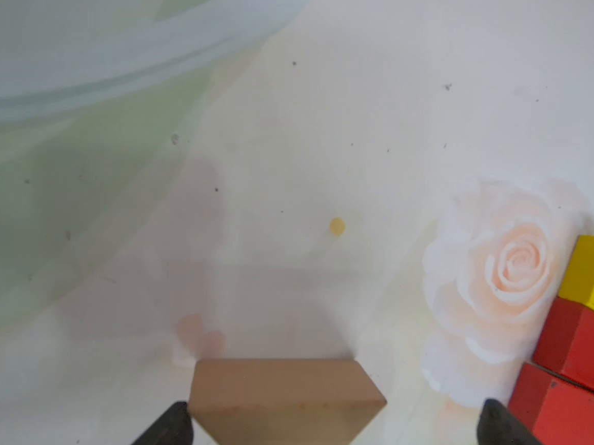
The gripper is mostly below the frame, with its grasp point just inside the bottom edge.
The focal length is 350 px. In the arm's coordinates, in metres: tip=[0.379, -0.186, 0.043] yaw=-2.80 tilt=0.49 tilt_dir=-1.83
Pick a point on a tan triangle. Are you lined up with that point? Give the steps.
Tan triangle: pixel (284, 424)
Spot straight below the gripper: (334, 409)
Offset right in the picture ~ -0.015 m
Offset up in the picture ~ -0.002 m
Picture right, in the arm's axes = (cos(yaw), sin(yaw)) = (cos(-2.80), sin(-2.80)) = (-0.942, -0.335)
Picture up, in the arm's axes = (-sin(yaw), cos(yaw)) = (0.335, -0.942)
Move = offset right * picture right + offset up * picture up = -0.015 * (-0.942, -0.335) + (-0.002) * (0.335, -0.942) = (0.013, 0.007) m
Goal = tip + move = (0.379, -0.186) + (0.013, 0.007) = (0.392, -0.179) m
Length of the move = sqrt(0.013**2 + 0.007**2) = 0.015 m
Lined up (within 0.02 m)? 0.015 < 0.02, so yes
